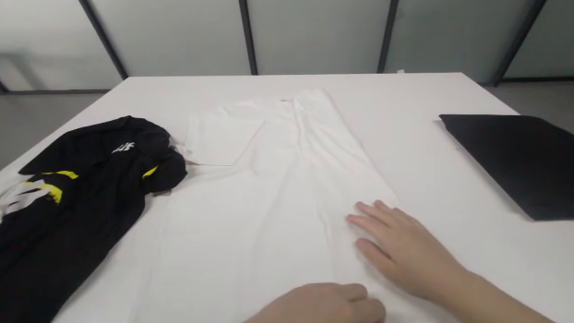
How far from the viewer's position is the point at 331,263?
0.468 metres

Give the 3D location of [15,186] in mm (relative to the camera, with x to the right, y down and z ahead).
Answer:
(-500, 51, 607)

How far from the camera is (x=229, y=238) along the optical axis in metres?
0.512

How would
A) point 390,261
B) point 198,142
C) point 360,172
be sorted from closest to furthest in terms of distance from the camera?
point 390,261
point 360,172
point 198,142

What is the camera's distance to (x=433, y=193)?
0.544 m

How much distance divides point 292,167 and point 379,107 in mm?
352

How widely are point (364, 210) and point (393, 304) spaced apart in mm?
158

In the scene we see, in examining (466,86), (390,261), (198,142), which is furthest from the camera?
(466,86)

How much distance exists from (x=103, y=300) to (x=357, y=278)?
33.1 centimetres

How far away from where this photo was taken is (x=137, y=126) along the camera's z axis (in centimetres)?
75.3

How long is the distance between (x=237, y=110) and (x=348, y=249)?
0.521 metres

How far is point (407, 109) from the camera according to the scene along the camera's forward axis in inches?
29.29

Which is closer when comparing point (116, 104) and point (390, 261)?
point (390, 261)

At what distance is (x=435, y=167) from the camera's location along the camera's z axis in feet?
1.946

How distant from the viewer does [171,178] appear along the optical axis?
0.583 meters

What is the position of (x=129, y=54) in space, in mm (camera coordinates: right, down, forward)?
(-1226, -1099, 2116)

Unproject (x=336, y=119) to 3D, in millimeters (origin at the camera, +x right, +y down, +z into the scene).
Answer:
(130, -148, 732)

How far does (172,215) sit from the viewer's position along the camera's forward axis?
0.550 metres

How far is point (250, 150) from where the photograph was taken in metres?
0.662

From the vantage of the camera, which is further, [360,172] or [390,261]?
[360,172]

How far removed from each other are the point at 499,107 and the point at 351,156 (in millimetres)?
516

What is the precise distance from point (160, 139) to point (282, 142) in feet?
0.918

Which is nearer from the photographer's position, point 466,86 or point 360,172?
point 360,172
